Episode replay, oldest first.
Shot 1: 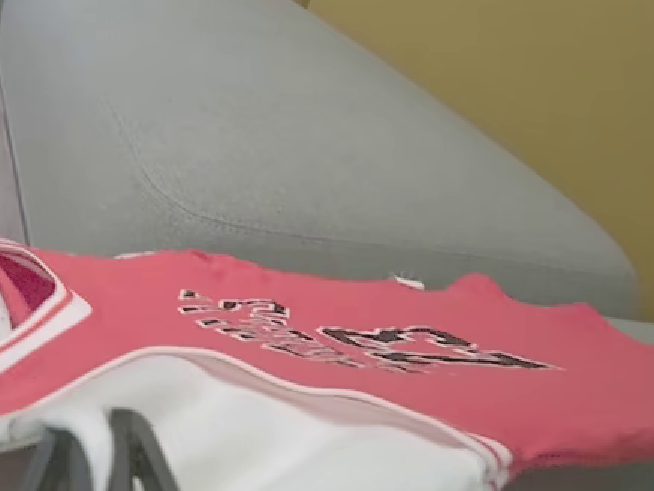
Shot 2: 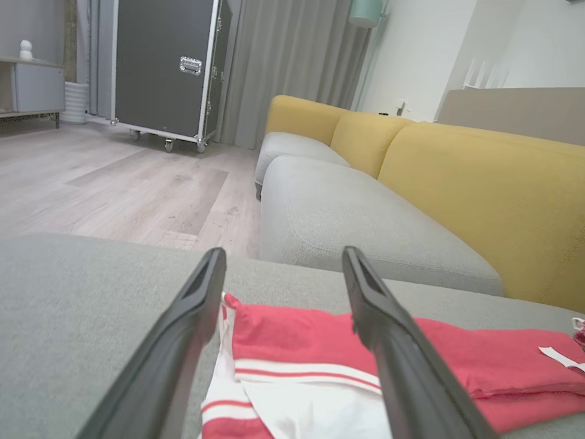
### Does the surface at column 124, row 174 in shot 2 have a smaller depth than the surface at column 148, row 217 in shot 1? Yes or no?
no

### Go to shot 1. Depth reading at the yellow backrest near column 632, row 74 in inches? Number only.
39.0

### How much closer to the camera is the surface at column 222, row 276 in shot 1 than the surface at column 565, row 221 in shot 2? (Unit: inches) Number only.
12.0

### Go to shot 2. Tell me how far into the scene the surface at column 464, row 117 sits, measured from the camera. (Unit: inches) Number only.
62.3

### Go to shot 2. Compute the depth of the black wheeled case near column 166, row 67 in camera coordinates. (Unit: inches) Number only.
88.0

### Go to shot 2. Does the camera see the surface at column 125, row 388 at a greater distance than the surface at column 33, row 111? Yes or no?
no

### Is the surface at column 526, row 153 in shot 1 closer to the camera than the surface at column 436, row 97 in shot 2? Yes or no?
yes

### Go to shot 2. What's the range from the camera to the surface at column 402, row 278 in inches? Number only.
25.7

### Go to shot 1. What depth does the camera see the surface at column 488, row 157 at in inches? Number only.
37.0

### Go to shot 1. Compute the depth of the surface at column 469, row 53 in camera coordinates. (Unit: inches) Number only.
48.5

